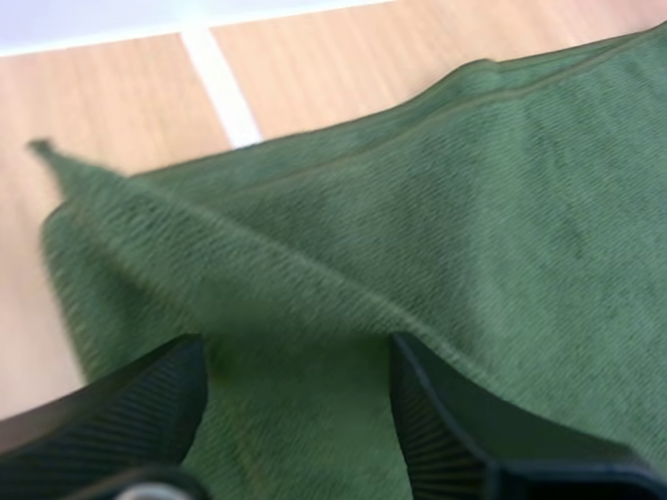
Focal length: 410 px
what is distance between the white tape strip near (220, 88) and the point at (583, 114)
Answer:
0.188 metres
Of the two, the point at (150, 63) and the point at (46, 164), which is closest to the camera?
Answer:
The point at (46, 164)
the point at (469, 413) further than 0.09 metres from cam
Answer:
No
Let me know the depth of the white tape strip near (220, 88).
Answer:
0.163 metres
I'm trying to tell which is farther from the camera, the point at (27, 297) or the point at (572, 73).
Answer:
The point at (572, 73)
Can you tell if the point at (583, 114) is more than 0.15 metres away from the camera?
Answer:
Yes
